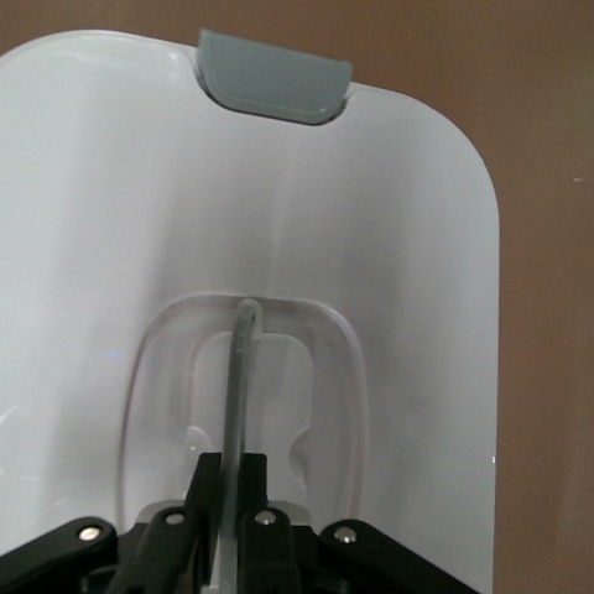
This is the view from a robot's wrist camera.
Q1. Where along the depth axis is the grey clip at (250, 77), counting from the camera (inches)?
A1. 7.2 in from the camera.

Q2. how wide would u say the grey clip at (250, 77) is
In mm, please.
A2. I'd estimate 25 mm.

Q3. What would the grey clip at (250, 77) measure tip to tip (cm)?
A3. It's 5.9 cm long.

